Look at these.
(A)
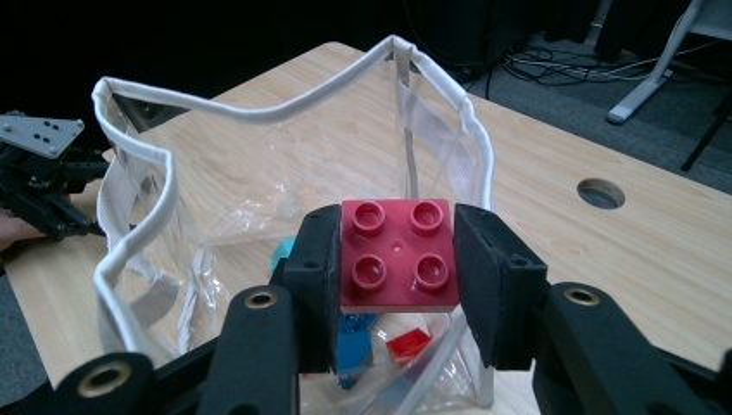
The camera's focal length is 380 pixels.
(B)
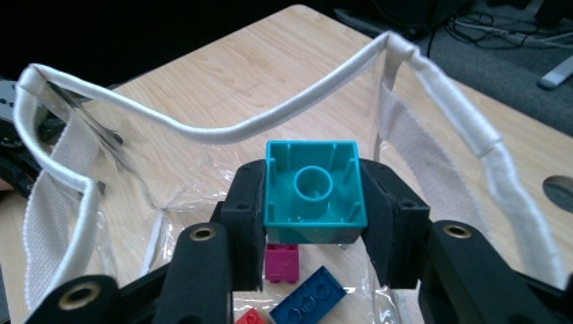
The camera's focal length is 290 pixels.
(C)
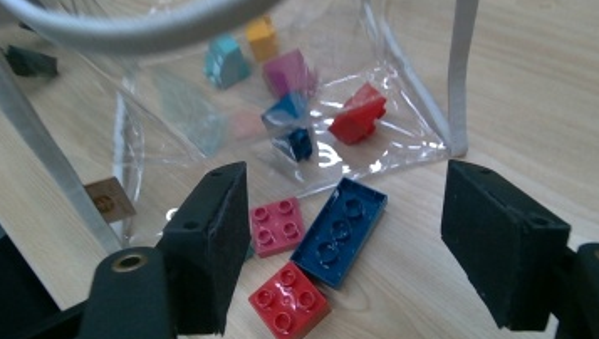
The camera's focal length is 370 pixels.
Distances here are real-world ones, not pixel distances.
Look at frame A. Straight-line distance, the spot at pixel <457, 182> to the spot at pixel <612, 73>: 1956 mm.
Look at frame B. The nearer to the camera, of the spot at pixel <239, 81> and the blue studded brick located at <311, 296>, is the blue studded brick located at <311, 296>.
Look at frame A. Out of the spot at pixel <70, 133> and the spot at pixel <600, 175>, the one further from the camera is the spot at pixel <600, 175>.
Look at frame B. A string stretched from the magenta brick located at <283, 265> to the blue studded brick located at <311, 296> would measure 36 mm.
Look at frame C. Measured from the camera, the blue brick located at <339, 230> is 221 mm away.
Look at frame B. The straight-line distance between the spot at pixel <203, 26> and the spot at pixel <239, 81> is 834 mm.
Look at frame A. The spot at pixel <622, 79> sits 1735 mm from the camera.
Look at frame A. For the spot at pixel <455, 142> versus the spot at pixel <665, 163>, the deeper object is the spot at pixel <665, 163>.
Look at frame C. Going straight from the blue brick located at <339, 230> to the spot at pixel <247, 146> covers 103 mm.
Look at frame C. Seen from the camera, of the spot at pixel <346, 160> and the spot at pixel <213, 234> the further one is the spot at pixel <346, 160>.
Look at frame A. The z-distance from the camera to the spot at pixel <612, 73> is 1750 mm.
